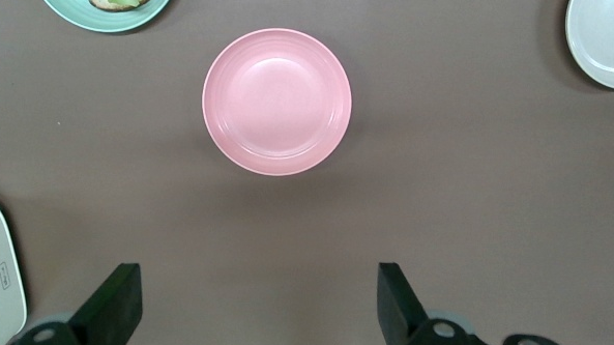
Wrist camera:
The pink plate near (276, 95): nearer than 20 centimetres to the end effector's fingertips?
No
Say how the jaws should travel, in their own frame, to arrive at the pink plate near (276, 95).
Left 0.3 centimetres, up 6.2 centimetres and forward 39.8 centimetres
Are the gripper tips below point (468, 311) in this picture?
No
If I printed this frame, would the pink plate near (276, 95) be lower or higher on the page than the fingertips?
Higher
